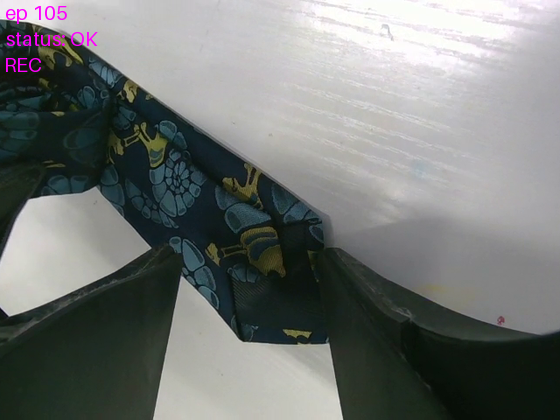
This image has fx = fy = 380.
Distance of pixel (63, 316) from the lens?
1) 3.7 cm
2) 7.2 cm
2)
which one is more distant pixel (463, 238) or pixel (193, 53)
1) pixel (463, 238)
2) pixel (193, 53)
2)
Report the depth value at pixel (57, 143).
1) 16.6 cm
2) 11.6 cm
1)
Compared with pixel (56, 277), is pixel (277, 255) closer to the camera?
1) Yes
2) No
1)
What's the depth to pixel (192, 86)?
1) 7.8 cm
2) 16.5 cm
2)
